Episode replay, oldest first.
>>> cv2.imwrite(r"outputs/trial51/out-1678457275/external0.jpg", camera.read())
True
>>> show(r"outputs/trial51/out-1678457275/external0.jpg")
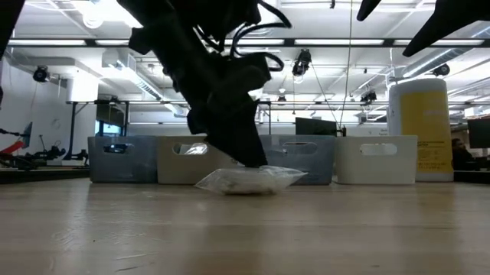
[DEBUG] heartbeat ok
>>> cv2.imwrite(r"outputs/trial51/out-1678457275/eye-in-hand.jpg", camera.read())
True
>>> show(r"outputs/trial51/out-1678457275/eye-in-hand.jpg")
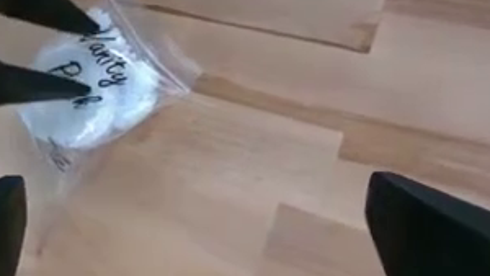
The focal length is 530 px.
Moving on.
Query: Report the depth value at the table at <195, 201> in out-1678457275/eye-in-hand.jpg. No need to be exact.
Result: 29 cm
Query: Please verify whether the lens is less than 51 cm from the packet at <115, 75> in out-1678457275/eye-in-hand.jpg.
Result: Yes
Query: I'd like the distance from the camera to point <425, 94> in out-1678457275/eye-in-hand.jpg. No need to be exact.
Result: 28 cm
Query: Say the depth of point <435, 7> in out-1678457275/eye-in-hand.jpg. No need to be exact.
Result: 29 cm
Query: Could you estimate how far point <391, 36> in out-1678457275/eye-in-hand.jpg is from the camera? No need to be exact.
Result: 29 cm
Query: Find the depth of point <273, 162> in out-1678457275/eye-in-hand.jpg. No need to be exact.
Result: 29 cm
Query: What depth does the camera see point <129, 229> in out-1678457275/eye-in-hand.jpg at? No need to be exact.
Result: 29 cm
